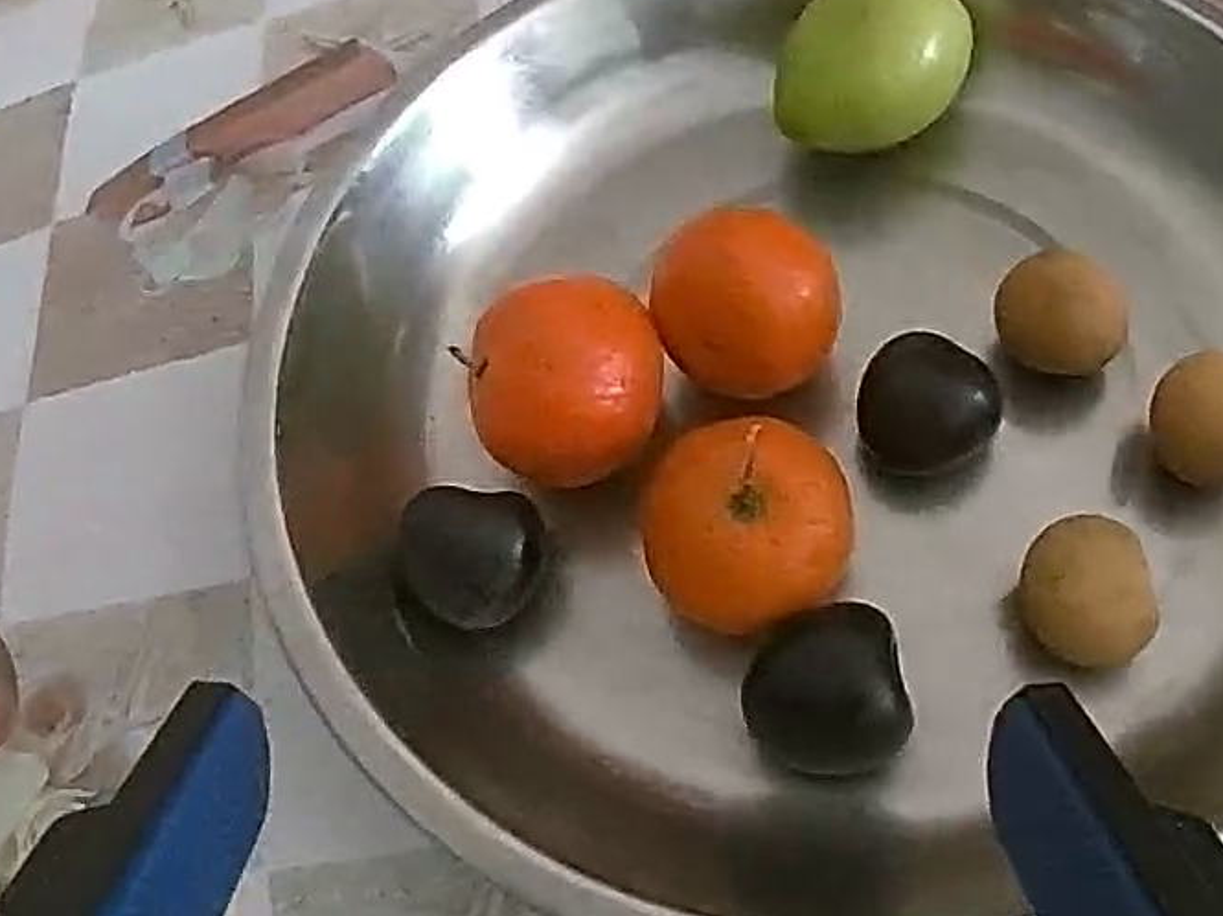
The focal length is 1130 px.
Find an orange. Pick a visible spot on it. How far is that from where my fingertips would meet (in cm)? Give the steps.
Where the fingertips would meet: pixel (628, 714), depth ≈ 12.9 cm
Orange: pixel (742, 295), depth ≈ 20.3 cm
Ahead = object depth − fingertip depth = 20.3 − 12.9 = 7.4 cm
Right of the fingertips ≈ 2.1 cm
Down from the fingertips ≈ -5.6 cm
Distance = √(ahead² + right² + down²) = √(7.4² + 2.1² + (-5.6)²) = 9.5 cm
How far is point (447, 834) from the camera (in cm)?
15.8
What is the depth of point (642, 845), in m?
0.173
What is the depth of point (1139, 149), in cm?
23.8
